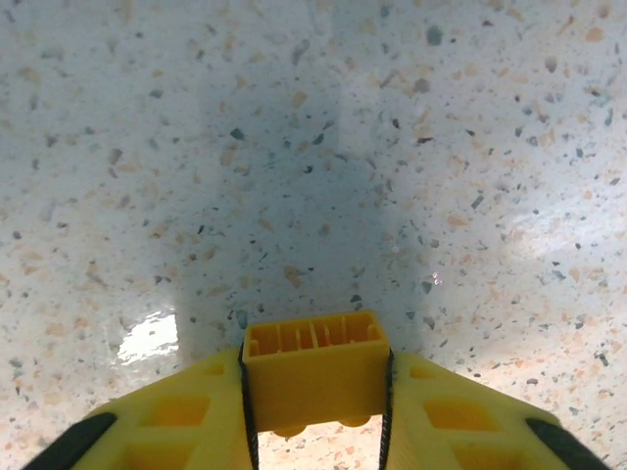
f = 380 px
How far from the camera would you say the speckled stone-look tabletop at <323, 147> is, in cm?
8.4 centimeters
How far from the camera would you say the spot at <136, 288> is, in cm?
8.8 centimeters
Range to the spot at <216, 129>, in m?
0.081 meters
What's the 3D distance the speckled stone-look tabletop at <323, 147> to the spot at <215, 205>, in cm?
2.7 centimeters
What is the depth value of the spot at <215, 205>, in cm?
8.5 centimeters
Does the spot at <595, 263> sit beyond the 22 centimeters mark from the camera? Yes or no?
no
